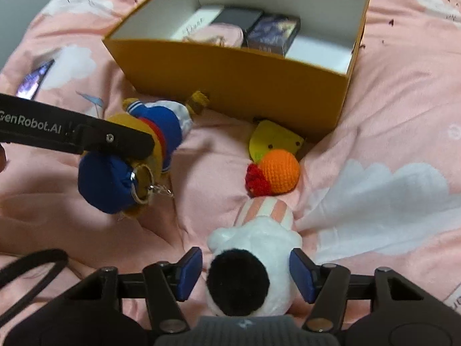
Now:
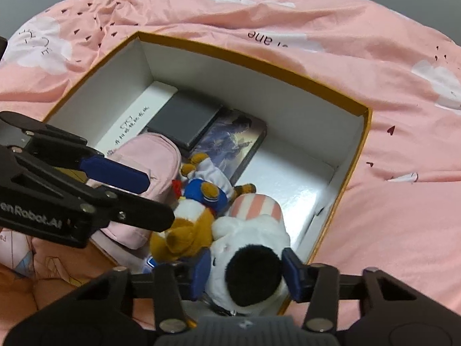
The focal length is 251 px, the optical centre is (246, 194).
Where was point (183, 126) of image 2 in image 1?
[238, 22]
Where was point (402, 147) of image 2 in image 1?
[402, 33]
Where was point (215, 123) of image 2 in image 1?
[262, 20]
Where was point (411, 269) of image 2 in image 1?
[428, 69]
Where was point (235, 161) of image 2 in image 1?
[283, 37]
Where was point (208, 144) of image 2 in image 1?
[259, 30]
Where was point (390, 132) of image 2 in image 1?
[391, 24]
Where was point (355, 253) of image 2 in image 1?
[387, 67]
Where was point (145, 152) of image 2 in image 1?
[214, 33]
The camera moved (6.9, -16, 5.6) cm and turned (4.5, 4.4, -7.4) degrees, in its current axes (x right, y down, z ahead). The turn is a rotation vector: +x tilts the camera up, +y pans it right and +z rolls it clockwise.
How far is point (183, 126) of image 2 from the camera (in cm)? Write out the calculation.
Match in image 1: (238, 22)
Lens distortion: too large to triangulate
Estimated depth: about 28.2 cm
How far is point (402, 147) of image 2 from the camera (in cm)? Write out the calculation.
Match in image 1: (402, 33)
Lens distortion: too large to triangulate
Estimated depth: about 29.7 cm
